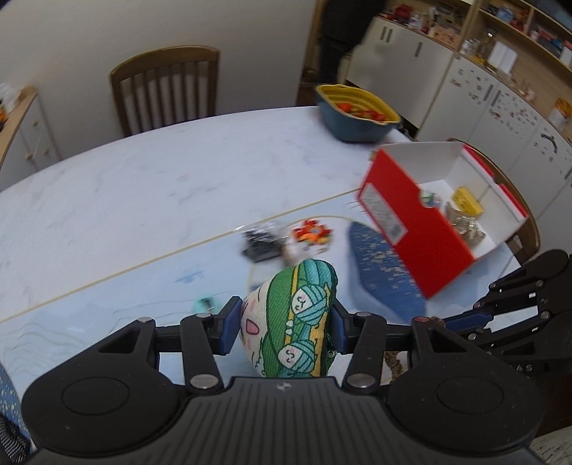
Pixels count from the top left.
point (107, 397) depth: 4.6 cm.
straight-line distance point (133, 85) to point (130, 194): 75.6 cm.
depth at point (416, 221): 32.7 cm.
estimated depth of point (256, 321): 12.8 cm.
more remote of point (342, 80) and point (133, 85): Point (342, 80).
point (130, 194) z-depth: 36.8 cm.
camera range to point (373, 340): 8.1 cm.
